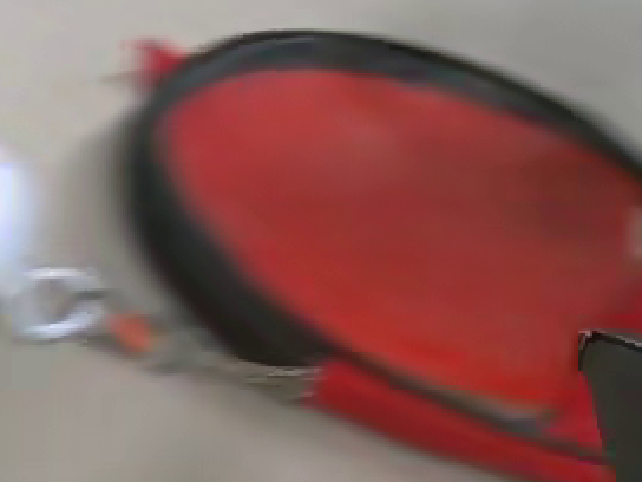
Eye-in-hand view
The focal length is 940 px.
Input: How far away from the viewer does point (629,419) sit (cm)? Round it. Write numbers in words.
Output: Ten centimetres.
Input: Which is nearest the camera out of point (206,341) and point (206,145)?
Output: Point (206,341).
Input: What depth does the camera see point (324,346) at (cm)? Round it. Write numbers in words.
Output: Twenty-two centimetres.
Input: what depth is point (284,313) at
(in cm) Round it. Write numbers in words.
Output: Twenty-two centimetres.
Input: So how far is point (284,313) from point (206,341) (cm)? Round it. Write numbers in words.
Output: Two centimetres.
